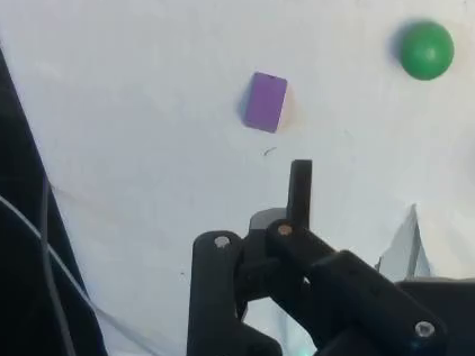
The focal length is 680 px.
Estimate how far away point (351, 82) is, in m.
0.591
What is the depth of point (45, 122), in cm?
64.4
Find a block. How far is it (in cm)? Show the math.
Position in the image: (267, 96)
Edges: (259, 129), (271, 76)
Size in pixels = sqrt((271 - 259)^2 + (129 - 76)^2) = 54 px
True size: about 4.7 cm
Distance = focal length * true size / size in pixels = 680 * 4.7 / 54 = 59.2 cm
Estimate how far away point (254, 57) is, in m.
0.579
